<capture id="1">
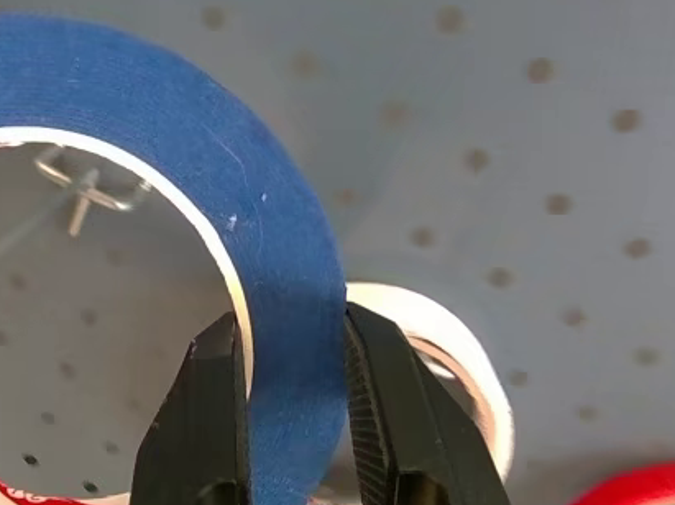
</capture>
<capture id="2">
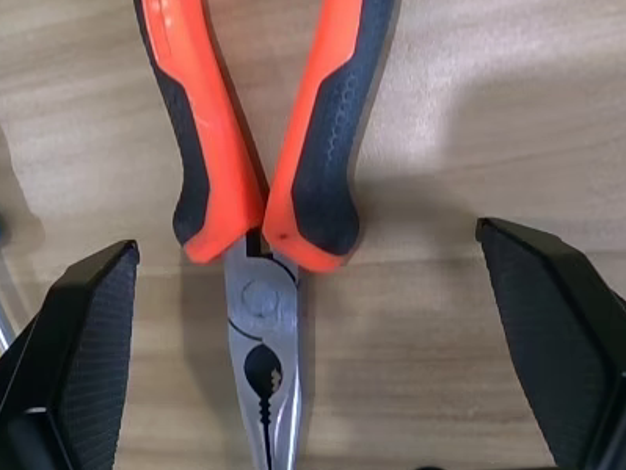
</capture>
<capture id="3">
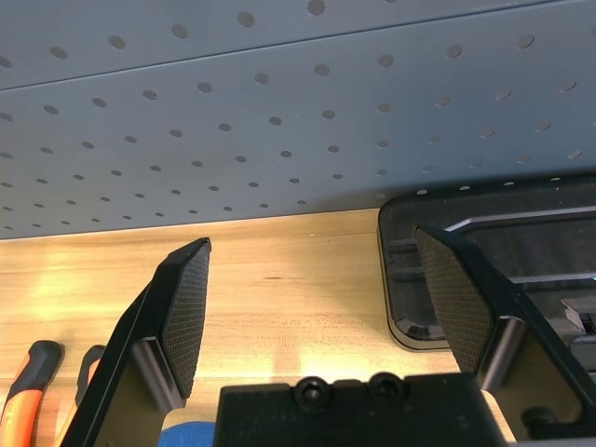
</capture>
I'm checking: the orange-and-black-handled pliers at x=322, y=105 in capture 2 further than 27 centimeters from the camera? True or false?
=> False.
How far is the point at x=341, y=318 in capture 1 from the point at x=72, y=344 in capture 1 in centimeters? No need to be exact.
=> 15 centimeters.
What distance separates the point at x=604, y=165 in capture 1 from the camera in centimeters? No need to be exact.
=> 20 centimeters.
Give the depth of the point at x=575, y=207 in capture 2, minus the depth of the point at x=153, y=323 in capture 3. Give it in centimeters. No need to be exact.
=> 5 centimeters.
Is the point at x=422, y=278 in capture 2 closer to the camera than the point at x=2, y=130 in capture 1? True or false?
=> False.
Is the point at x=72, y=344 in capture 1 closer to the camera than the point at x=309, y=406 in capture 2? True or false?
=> False.
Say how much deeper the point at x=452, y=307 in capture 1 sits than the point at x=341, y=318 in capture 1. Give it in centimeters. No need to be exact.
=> 9 centimeters.
